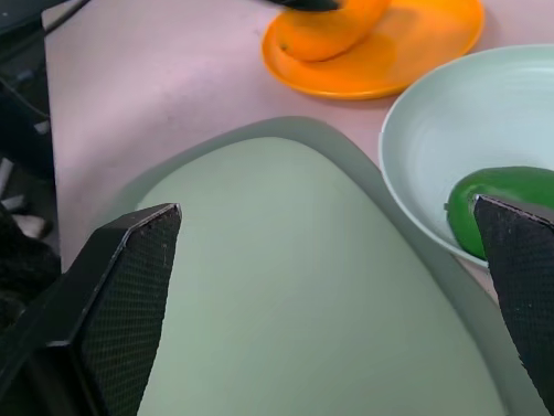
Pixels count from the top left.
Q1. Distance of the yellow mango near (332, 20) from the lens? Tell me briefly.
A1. Along the camera's viewing axis, the yellow mango near (332, 20) is 32.4 centimeters out.

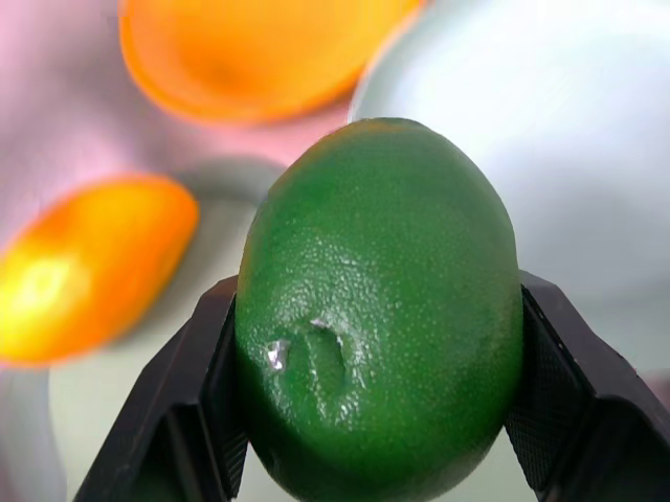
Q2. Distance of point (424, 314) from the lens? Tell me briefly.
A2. Along the camera's viewing axis, point (424, 314) is 6.0 centimeters out.

